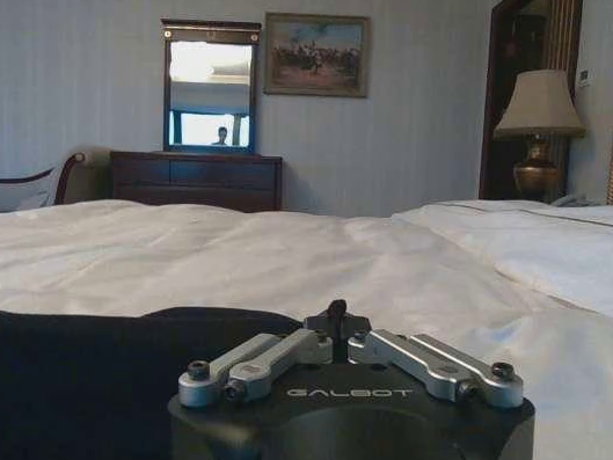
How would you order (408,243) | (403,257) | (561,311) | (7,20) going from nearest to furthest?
(561,311), (403,257), (408,243), (7,20)

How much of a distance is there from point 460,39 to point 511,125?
61.89 inches

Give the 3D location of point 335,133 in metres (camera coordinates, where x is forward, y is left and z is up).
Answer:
(3.540, -0.227, 0.753)

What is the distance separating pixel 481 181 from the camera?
11.554 feet

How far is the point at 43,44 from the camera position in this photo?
133.88 inches

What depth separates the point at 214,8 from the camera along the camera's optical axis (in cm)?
340.5

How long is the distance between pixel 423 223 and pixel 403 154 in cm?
237.0

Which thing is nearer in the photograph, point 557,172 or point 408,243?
point 408,243

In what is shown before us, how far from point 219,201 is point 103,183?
840mm

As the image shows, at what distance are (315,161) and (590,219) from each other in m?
2.934

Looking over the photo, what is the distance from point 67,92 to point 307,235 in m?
3.261

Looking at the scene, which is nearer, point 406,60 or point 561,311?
point 561,311

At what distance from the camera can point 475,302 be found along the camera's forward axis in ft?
1.654

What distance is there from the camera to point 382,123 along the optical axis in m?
3.540

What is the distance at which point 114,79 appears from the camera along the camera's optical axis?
3443mm

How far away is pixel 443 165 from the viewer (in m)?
3.583

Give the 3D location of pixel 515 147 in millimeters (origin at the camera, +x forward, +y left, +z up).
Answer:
(3328, -1549, 612)

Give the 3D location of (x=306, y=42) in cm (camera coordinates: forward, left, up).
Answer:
(344.9, -0.1, 144.2)

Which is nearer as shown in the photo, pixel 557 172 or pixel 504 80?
pixel 557 172

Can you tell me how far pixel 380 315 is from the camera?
476mm

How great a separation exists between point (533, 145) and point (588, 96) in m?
0.351

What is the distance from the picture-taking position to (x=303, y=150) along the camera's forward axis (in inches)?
139.68

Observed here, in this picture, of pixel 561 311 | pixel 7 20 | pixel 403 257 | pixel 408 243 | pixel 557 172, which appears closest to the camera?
pixel 561 311
